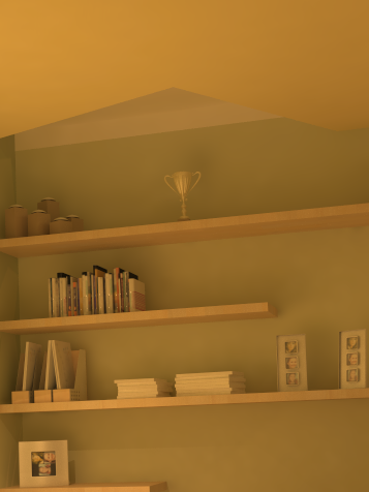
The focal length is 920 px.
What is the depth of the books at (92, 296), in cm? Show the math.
Opposite edges: (92, 274), (93, 314)
Actual span ≈ 19.3 cm
Span in pixels = √((93 − 92)² + (314 − 274)²) = 40 px
Depth = focal length × actual span / span in pixels = 920 × 19.3 / 40 = 443.9 cm
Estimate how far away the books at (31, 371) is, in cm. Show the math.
Opposite edges: (35, 343), (30, 402)
Actual span ≈ 29.3 cm
Span in pixels = √((35 − 30)² + (402 − 343)²) = 59 px
Depth = focal length × actual span / span in pixels = 920 × 29.3 / 59 = 456.9 cm
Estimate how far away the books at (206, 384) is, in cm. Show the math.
Opposite edges: (174, 385), (246, 382)
Actual span ≈ 33.0 cm
Span in pixels = √((246 − 174)² + (385 − 382)²) = 72 px
Depth = focal length × actual span / span in pixels = 920 × 33.0 / 72 = 421.7 cm
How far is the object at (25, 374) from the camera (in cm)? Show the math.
Opposite edges: (36, 345), (22, 403)
Actual span ≈ 29.6 cm
Span in pixels = √((36 − 22)² + (403 − 345)²) = 60 px
Depth = focal length × actual span / span in pixels = 920 × 29.6 / 60 = 453.9 cm
